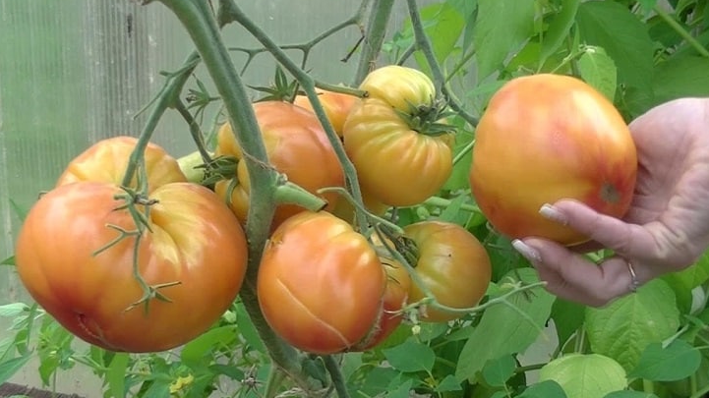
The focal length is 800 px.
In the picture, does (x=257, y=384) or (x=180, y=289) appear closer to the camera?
(x=180, y=289)

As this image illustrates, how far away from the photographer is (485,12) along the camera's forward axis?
554 mm

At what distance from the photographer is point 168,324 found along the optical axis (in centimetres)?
31

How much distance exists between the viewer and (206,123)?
1.04 m

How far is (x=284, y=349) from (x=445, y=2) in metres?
0.41

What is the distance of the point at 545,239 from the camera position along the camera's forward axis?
1.20 ft

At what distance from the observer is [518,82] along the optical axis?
1.22ft

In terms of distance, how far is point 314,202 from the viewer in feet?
1.08

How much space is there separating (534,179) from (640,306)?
32cm

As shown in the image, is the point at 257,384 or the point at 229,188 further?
the point at 257,384

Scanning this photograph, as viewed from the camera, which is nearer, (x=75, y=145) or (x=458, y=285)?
(x=458, y=285)

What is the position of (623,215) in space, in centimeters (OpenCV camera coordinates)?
(14, 1, 41)

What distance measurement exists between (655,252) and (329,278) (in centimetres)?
19

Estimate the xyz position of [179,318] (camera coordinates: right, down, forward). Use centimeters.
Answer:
(-7, 5, 31)

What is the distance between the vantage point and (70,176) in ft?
1.12

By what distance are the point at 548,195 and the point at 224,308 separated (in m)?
0.14

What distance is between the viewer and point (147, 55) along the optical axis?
1.25 m

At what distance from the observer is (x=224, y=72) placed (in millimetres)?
306

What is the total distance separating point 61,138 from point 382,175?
3.49 ft

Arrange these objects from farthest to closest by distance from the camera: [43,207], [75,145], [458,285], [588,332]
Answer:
[75,145]
[588,332]
[458,285]
[43,207]

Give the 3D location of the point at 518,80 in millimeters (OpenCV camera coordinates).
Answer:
(77, -56, 375)

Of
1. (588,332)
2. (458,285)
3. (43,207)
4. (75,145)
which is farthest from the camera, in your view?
(75,145)

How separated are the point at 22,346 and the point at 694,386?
23.1 inches
